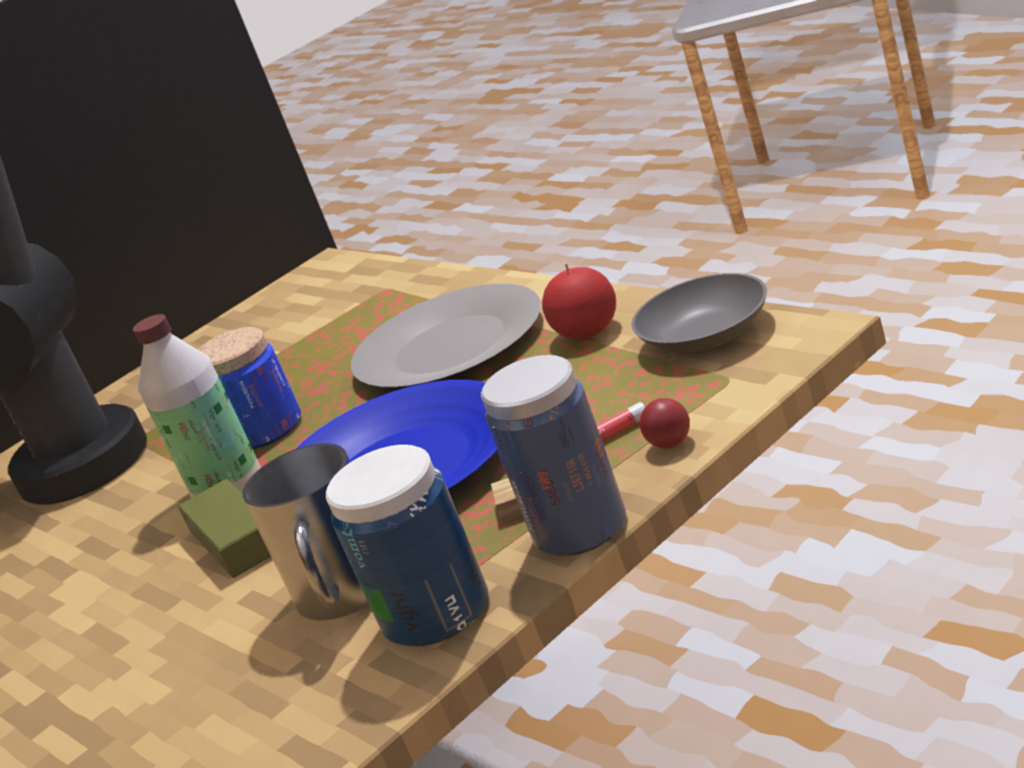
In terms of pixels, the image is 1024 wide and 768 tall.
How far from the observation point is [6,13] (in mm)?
1601

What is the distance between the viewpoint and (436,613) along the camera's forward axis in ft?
3.499

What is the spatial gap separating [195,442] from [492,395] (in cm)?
37.8

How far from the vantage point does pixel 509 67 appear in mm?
5030

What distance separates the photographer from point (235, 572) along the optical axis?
1257mm

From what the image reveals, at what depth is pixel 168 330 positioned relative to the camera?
4.386 feet

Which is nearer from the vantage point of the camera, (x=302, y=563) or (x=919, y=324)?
(x=302, y=563)

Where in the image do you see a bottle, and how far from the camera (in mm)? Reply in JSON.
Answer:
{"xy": [191, 410], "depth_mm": 1341}

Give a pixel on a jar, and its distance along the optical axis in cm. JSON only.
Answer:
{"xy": [553, 455], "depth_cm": 108.0}

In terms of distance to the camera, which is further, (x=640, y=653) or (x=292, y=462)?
(x=640, y=653)

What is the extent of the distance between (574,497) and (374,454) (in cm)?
14.6

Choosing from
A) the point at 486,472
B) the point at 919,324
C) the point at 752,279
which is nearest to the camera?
the point at 486,472

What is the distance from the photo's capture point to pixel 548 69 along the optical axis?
15.936ft

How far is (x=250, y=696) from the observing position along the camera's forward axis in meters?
1.102

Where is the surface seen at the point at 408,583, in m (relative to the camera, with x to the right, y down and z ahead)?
(-0.071, 0.137, 1.053)

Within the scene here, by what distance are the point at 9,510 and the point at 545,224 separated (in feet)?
7.513

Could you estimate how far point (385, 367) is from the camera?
1506mm

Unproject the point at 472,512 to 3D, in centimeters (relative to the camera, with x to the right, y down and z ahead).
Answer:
(-3.1, 10.2, 122.5)

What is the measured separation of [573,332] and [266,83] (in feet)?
2.012
